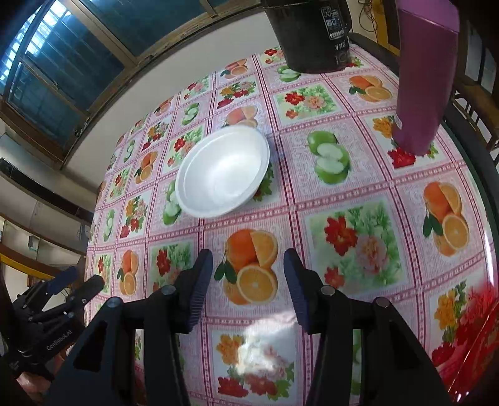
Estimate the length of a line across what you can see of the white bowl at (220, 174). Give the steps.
Real size ≈ 12.5 cm
Edges: (178, 202), (267, 141)
Size in pixels = √((267 - 178)² + (202 - 141)²) = 108 px
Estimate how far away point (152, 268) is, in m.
0.264
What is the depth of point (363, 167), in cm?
19.1
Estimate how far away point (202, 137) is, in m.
0.336
